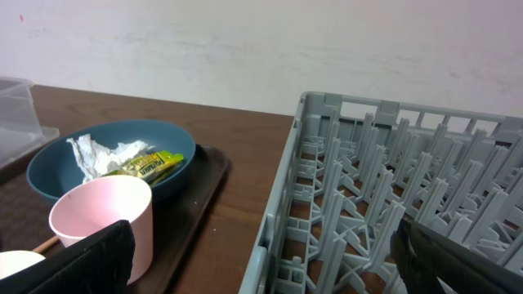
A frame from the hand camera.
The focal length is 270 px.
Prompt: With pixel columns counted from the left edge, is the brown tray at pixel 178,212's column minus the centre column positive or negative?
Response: negative

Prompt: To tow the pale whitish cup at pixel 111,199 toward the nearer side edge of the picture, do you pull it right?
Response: no

